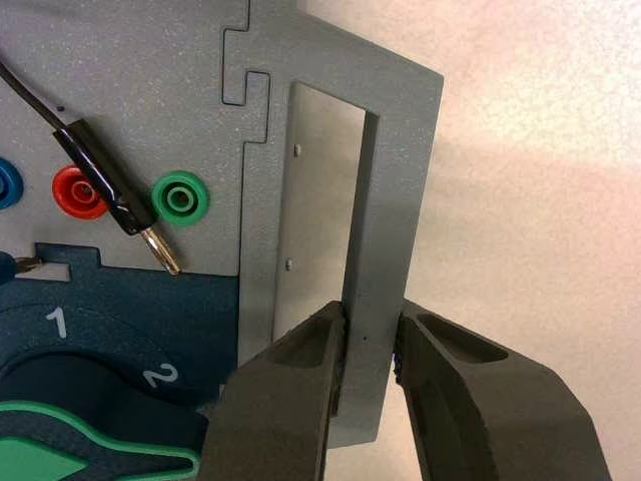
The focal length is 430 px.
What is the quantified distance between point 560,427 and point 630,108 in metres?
0.17

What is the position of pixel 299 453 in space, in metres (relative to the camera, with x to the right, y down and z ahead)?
(-0.003, 0.034, 0.069)

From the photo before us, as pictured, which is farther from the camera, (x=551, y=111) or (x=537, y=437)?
(x=551, y=111)

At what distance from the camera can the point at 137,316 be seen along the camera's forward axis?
0.399 ft

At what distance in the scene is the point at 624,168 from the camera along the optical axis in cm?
18.8

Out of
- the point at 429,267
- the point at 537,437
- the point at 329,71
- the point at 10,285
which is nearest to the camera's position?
the point at 537,437

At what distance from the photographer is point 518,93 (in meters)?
0.17

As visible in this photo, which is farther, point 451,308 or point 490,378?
point 451,308

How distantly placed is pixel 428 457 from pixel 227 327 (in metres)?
0.06

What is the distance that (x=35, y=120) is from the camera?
0.10m

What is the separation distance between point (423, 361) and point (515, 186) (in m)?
0.12

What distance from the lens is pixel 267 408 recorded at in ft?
0.24

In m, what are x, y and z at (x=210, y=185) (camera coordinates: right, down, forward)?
(-0.027, -0.014, 0.107)

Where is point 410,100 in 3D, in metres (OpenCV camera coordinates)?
(0.021, -0.033, 0.098)

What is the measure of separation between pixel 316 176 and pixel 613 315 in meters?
0.18

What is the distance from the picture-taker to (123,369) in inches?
5.05

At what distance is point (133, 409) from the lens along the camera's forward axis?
0.405 feet

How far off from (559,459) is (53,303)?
0.411ft

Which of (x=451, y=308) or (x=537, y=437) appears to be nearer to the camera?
(x=537, y=437)

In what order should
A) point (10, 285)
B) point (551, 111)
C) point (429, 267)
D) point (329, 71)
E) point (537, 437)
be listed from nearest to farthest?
point (537, 437), point (329, 71), point (10, 285), point (551, 111), point (429, 267)

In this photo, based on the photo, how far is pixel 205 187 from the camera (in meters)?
0.11

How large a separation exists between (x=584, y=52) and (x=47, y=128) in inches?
7.58

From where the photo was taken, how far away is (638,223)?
0.20 meters
